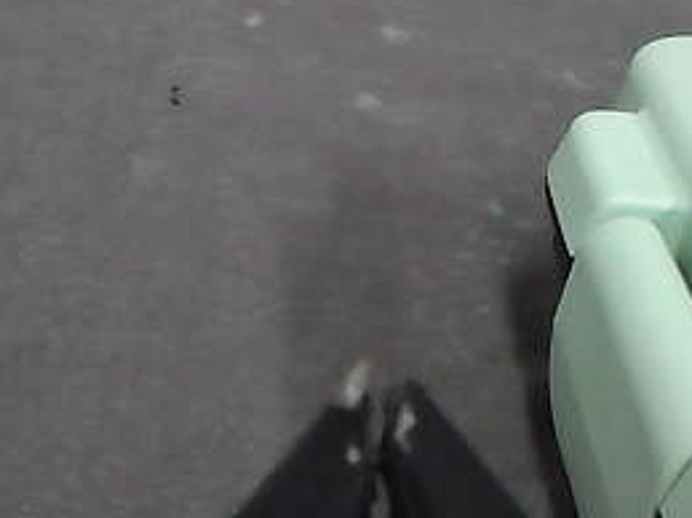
Work out how far the surface at <20, 169> is from the surface at <573, 383>. Use centimeters. Use a full sentence. A string stretched from the surface at <20, 169> to the surface at <573, 383> would measure 20.6 cm.
Camera-to-surface at <305, 399> range? Use centimeters. Use a full sentence. From where the picture was taken, the surface at <305, 399> is about 33.2 cm away.
Depth to the surface at <348, 102>, please. Use centimeters. Use a full sentence. From the viewpoint of this photo, the surface at <348, 102> is 47.8 cm away.
Depth to the surface at <284, 303>, please. Use centimeters. Use a full sentence. In camera coordinates, the surface at <284, 303> has a depth of 36.5 cm.
Which would the camera see as farther away: the surface at <356, 14> or the surface at <20, 169>? Use a full sentence. In this photo, of the surface at <356, 14> and the surface at <20, 169>, the more distant one is the surface at <356, 14>.
Not the pixel distance, the real one: how far is the surface at <348, 102> from the surface at <284, 303>? Use centimeters. Reply in plain English. Straight-line distance, the surface at <348, 102> to the surface at <284, 303>: 13.7 cm.
Which of these two is further from the camera: the surface at <573, 383>, the surface at <327, 129>? Use a full sentence. Depth comparison of the surface at <573, 383> and the surface at <327, 129>: the farther is the surface at <327, 129>.
